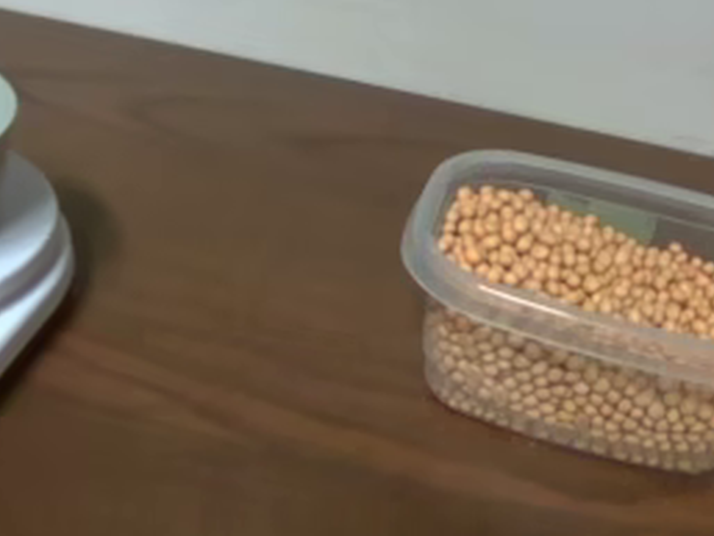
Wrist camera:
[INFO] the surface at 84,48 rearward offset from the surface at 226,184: 121 millimeters
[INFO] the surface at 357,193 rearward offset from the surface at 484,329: 176 millimeters
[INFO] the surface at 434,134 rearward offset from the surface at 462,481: 240 millimeters
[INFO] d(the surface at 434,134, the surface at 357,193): 98 millimeters
